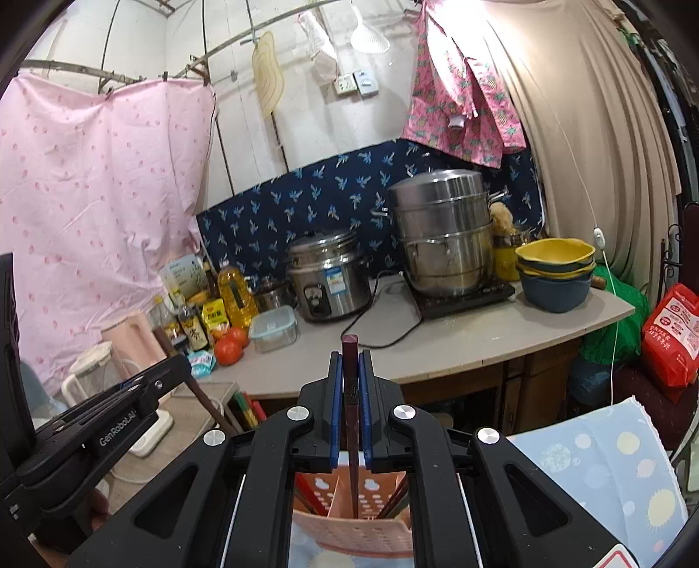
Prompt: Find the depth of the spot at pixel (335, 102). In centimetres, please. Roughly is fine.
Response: It's about 95 cm away.

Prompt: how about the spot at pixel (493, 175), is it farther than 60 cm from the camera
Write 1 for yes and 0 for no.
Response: 1

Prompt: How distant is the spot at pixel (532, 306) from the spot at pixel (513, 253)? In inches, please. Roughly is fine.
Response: The distance is about 8 in.

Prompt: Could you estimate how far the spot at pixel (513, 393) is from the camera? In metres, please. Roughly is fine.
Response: Looks like 0.69 m.

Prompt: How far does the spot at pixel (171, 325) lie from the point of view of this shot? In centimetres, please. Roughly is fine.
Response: I'd estimate 85 cm.

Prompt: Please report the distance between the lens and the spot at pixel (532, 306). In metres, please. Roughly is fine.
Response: The depth is 0.62 m.

